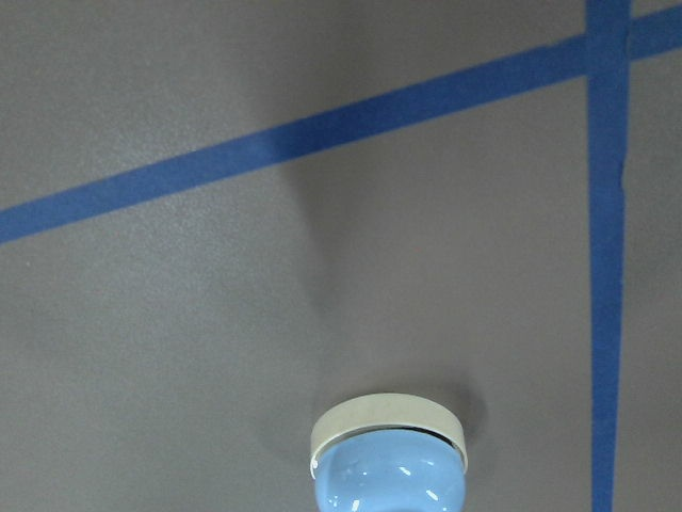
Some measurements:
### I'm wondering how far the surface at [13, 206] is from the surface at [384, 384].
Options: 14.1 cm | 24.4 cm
14.1 cm

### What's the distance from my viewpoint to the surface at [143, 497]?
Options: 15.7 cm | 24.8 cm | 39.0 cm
24.8 cm

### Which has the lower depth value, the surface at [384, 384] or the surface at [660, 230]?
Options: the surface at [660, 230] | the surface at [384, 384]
the surface at [660, 230]

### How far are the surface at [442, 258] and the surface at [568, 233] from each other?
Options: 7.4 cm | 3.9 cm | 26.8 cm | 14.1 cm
3.9 cm

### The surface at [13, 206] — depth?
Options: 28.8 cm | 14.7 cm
14.7 cm

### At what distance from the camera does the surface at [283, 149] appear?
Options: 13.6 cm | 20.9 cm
13.6 cm

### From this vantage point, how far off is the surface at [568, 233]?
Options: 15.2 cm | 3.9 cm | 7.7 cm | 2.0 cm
15.2 cm

